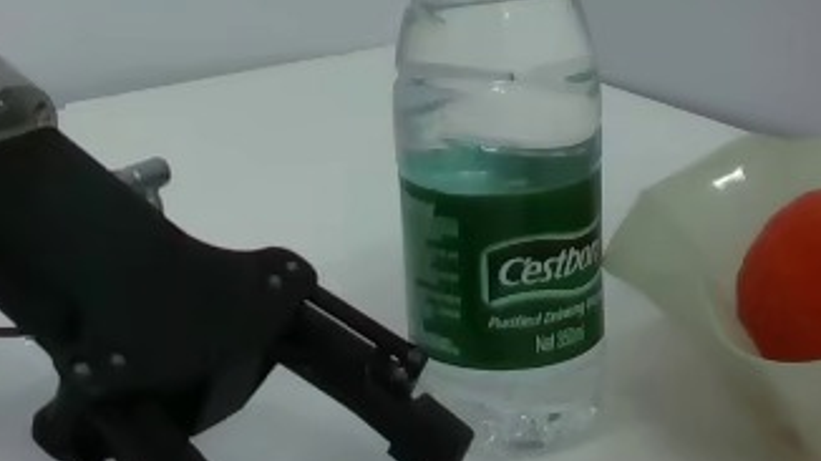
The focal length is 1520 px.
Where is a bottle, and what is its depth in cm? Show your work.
Pixel: (494, 102)
Edge pixels: (399, 142), (600, 139)
Apparent size = √((600 − 399)² + (142 − 139)²) = 201 px
True size ≈ 5.7 cm
Depth = focal length × true size / apparent size = 1520 × 5.7 / 201 = 43.1 cm
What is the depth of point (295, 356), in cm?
38.4
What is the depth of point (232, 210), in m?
0.680
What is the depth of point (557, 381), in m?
0.437
